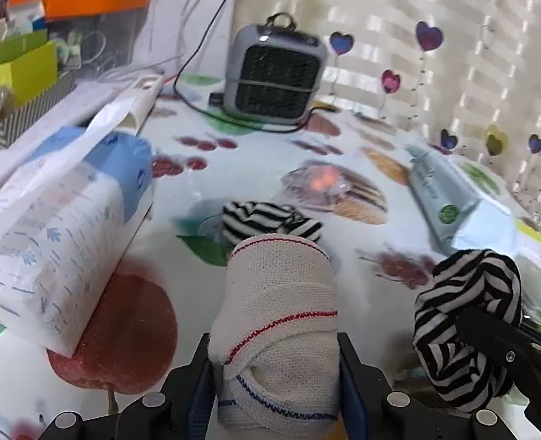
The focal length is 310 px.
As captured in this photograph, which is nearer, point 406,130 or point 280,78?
point 280,78

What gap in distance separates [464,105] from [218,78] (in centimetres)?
50.7

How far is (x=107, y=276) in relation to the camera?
165mm

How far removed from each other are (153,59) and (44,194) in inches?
23.84

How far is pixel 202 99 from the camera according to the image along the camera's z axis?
1.412ft

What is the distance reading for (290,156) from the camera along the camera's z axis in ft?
1.129

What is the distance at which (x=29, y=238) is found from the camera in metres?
0.106

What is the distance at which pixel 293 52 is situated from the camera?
1.074 ft

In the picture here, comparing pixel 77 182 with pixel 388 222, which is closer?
pixel 77 182

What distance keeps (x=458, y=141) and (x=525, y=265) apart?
488 mm

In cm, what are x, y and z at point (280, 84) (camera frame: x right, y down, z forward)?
(1.2, -17.2, 35.8)

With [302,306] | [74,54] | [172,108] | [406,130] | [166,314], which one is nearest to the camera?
[302,306]

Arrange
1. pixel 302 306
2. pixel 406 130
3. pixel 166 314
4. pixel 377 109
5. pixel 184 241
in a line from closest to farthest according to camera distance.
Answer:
1. pixel 302 306
2. pixel 166 314
3. pixel 184 241
4. pixel 377 109
5. pixel 406 130

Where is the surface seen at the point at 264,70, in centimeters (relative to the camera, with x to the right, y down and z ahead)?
(-0.7, -18.3, 34.3)

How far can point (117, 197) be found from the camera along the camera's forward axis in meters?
0.162

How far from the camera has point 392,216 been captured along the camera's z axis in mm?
301

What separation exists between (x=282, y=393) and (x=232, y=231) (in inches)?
5.62

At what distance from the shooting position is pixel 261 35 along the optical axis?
12.21 inches

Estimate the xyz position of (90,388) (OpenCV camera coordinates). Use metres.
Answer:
(-0.097, 0.086, 0.124)

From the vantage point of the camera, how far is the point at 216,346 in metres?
0.093

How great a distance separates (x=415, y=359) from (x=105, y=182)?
22.8 centimetres

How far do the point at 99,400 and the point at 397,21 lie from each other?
2.229ft

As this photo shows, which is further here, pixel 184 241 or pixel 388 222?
pixel 388 222
